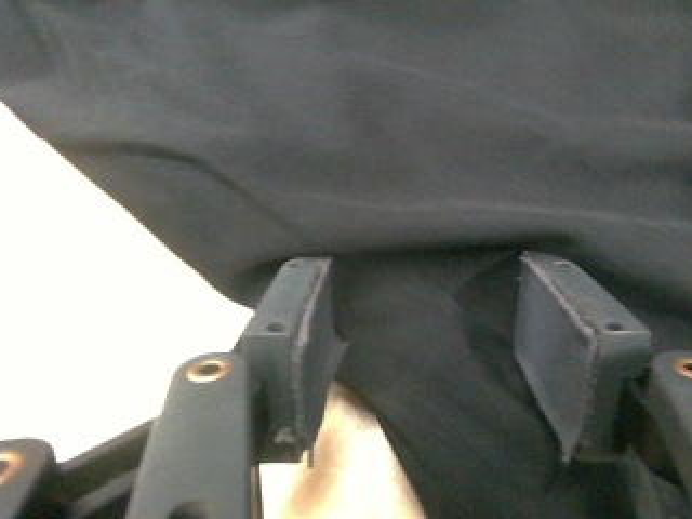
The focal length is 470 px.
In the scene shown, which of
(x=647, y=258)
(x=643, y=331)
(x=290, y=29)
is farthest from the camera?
(x=290, y=29)

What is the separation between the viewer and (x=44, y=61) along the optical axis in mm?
154

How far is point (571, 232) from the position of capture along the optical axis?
105 millimetres

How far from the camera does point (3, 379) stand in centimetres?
12.3

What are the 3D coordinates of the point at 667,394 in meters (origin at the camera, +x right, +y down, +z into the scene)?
(0.044, 0.018, 0.060)

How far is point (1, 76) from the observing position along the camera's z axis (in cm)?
15.1

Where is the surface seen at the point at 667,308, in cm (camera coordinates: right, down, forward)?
(7.3, 1.1, 10.1)

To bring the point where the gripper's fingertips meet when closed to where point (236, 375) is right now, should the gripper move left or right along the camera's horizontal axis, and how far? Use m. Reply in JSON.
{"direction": "left", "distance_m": 0.034}

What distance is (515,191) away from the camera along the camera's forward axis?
0.119 m

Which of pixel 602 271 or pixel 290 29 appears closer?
pixel 602 271

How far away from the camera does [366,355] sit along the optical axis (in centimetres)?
10.3

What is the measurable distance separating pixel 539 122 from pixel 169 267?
0.105 meters

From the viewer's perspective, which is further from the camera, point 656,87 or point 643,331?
point 656,87

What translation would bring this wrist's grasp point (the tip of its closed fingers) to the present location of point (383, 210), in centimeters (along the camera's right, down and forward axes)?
(-0.9, -1.9, 0.1)

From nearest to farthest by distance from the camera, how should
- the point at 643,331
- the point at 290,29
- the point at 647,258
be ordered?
1. the point at 643,331
2. the point at 647,258
3. the point at 290,29

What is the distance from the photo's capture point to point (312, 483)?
0.097m

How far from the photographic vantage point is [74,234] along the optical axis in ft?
0.453

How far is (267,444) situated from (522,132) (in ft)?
0.330

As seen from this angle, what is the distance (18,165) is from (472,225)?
12.5cm

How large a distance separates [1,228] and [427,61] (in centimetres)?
13.3

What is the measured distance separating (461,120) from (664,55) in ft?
0.248

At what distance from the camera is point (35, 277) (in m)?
0.134

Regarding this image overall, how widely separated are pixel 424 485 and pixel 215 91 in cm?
11.9

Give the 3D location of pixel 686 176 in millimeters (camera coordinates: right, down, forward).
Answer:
(93, -23, 121)

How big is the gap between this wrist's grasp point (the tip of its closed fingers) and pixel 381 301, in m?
0.011

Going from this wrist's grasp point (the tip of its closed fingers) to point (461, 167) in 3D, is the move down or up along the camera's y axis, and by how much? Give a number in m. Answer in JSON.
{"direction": "up", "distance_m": 0.032}
